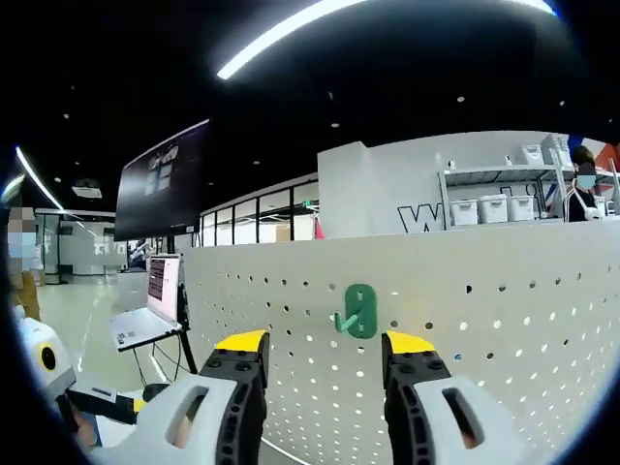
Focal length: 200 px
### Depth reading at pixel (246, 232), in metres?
Approximately 4.77 metres.

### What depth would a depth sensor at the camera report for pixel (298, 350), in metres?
Approximately 0.18 metres.

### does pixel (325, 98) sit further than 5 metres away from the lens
No.

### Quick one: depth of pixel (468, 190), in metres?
Approximately 1.95 metres.

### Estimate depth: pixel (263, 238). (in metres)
Approximately 4.47 metres.

